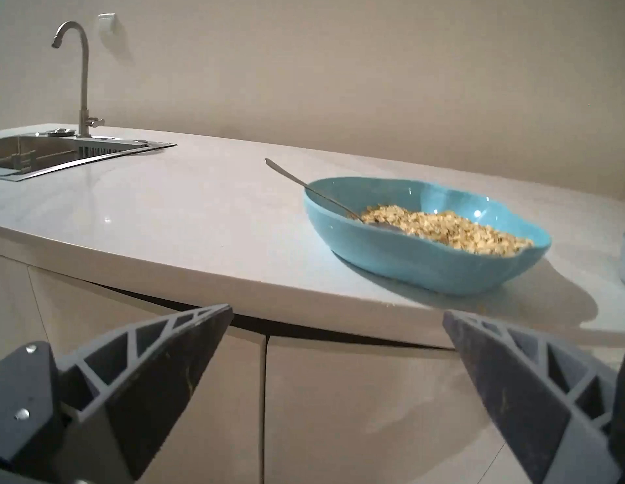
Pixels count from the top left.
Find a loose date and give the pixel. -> not visible
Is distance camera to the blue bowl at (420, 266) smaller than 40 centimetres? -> yes
